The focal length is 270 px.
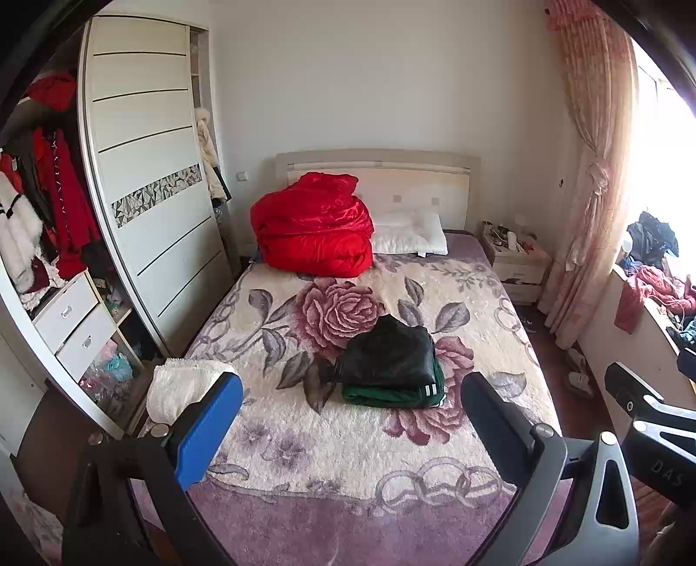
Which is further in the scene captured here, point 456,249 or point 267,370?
point 456,249

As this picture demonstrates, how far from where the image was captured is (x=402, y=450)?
0.60m

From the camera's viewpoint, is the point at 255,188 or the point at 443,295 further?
the point at 255,188

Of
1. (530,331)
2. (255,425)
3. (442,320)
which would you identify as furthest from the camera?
(530,331)

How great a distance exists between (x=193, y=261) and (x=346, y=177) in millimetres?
1100

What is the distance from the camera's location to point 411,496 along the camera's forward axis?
0.49 m

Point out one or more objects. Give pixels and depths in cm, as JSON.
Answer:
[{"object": "pillow", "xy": [411, 232], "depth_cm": 150.7}, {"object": "green garment", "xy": [394, 392], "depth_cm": 70.3}, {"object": "white fluffy garment", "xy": [182, 385], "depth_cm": 68.7}, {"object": "black garment", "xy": [389, 354], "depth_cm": 74.7}, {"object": "red quilt", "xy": [312, 237], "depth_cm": 119.9}]

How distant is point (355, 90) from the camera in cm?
132.1

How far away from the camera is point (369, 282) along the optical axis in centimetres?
126.4

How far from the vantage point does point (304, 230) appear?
1197 millimetres

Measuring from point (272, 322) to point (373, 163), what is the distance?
1.16 meters

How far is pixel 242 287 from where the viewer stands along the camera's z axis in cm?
126.8

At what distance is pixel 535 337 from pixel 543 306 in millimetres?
298

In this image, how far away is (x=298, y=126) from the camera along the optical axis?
149.2 cm

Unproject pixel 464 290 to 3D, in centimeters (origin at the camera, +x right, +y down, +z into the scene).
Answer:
(53.8, -2.1, 116.7)

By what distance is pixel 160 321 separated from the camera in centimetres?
122.1

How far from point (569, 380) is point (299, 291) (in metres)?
1.58

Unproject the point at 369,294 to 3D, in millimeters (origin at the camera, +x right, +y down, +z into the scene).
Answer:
(88, -5, 1194)
